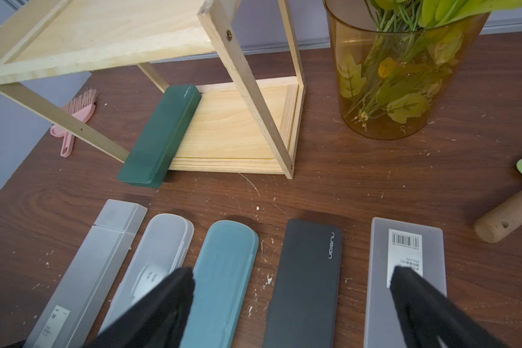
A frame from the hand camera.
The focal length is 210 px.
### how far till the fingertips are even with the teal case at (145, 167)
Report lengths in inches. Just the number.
10.2

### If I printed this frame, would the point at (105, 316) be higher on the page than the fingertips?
no

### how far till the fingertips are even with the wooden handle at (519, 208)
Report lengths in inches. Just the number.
4.5

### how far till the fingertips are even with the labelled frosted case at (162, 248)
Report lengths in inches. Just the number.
6.5

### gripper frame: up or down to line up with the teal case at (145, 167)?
down

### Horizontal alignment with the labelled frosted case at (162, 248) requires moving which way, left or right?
left

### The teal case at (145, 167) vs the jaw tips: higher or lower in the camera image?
higher

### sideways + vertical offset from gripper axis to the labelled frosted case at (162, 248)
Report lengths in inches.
left: 7.1, down: 6.6

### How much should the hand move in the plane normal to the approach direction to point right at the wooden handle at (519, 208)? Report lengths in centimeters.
right: 24.3, down: 5.4

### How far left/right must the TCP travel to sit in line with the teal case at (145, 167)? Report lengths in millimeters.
left: 238

